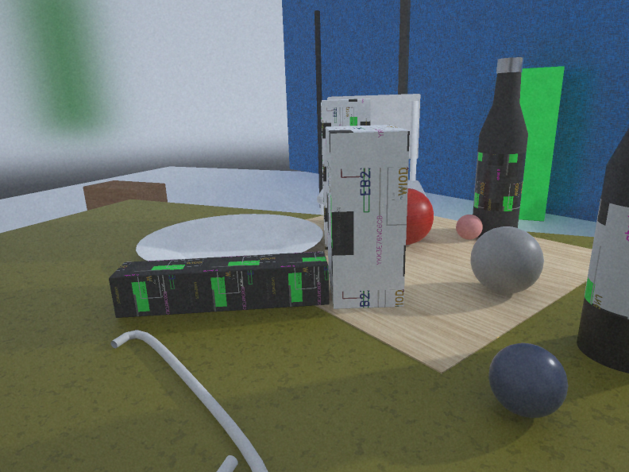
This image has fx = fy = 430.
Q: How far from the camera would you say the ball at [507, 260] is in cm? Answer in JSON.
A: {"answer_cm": 38.9}
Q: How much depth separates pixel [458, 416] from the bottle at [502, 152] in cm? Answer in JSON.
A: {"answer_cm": 29.0}
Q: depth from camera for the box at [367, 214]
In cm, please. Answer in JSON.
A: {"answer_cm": 37.5}
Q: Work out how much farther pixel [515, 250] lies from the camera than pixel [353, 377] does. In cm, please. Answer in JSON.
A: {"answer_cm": 8.7}
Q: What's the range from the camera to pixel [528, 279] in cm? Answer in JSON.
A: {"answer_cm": 39.3}
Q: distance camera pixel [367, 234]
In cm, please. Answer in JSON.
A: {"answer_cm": 38.0}
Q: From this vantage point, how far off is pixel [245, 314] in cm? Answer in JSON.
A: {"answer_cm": 40.0}
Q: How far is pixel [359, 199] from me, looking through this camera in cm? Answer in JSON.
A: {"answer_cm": 37.1}
